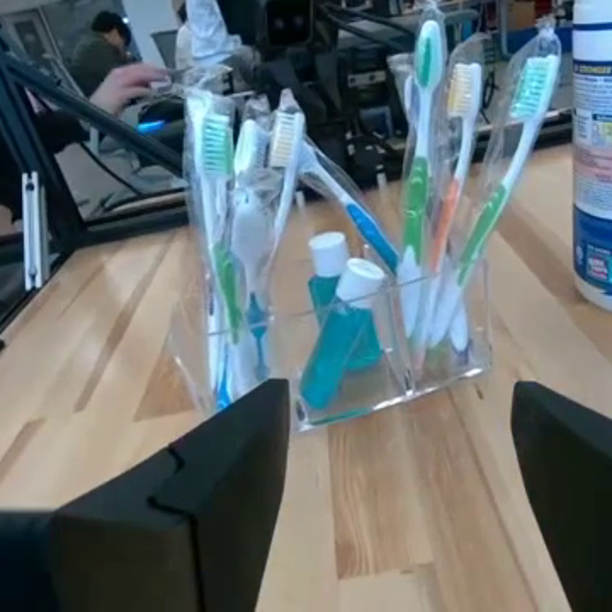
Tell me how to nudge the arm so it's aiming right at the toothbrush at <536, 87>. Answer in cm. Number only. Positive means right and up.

+8.4, +6.2

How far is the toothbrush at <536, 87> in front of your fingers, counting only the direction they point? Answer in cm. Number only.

20.2

